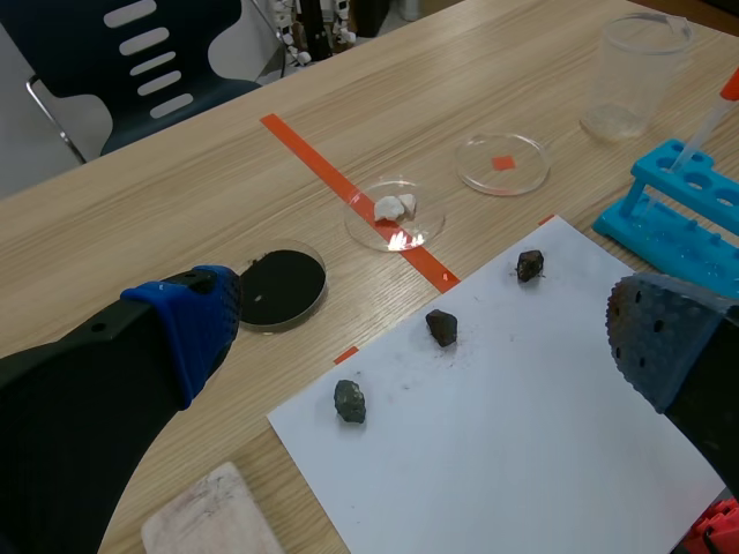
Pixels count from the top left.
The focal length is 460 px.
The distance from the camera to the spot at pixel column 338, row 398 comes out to 30 cm.
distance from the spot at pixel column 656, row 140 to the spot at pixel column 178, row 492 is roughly 53 cm
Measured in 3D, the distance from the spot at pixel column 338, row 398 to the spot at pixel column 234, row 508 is 9 cm.
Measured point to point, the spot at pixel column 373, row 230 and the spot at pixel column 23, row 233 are 35 cm apart.
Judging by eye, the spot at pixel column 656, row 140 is 46 cm from the camera.
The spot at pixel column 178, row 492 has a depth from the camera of 29 cm.
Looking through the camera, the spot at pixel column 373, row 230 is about 41 cm away.
